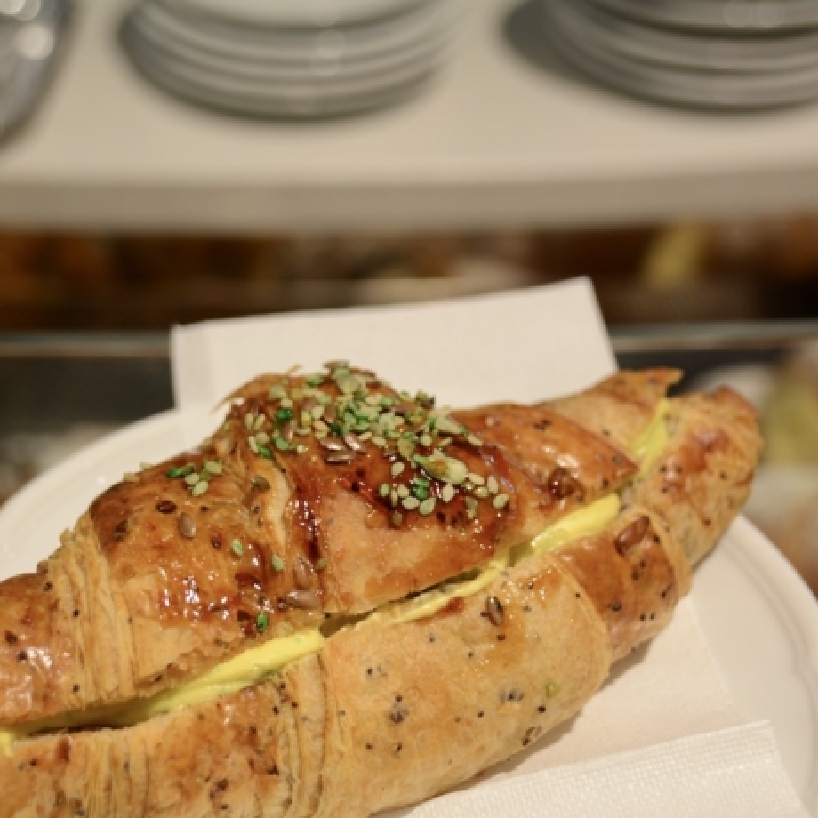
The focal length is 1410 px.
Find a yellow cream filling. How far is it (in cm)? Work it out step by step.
Location: (313, 639)
Edge pixels: (4, 751), (665, 441)
Size in pixels = sqrt((665 - 4)^2 + (751 - 441)^2) = 730 px
Physical size: about 11.8 cm
Depth = focal length * physical size / size in pixels = 1410 * 11.8 / 730 = 22.8 cm
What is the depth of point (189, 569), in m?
0.223
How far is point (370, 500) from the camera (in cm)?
23.2
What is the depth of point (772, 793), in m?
0.227
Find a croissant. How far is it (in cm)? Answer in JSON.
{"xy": [303, 619], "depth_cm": 22.7}
